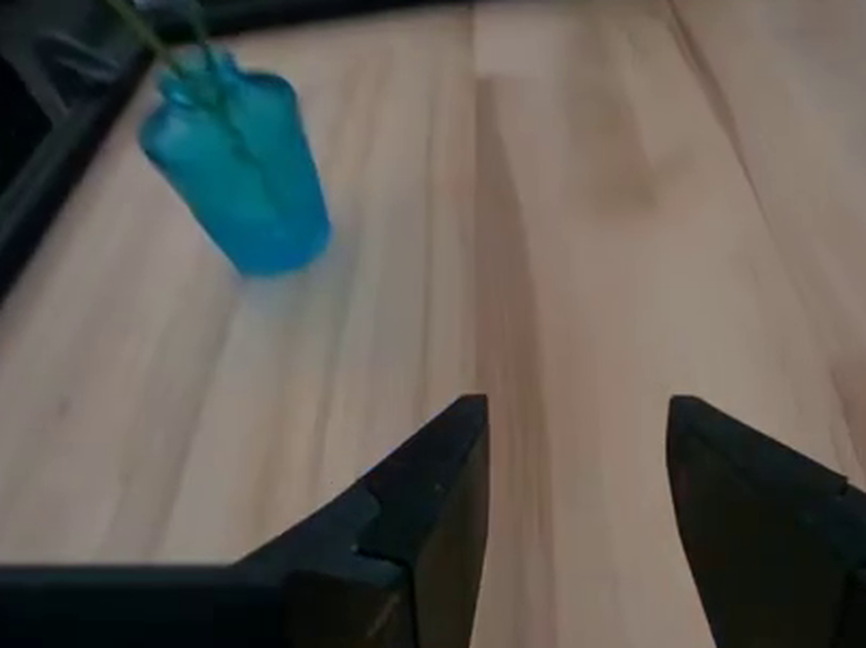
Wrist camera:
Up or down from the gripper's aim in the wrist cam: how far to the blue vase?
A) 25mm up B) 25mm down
A
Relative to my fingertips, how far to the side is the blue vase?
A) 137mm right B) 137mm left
B
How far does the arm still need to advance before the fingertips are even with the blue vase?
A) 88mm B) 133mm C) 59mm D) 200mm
D
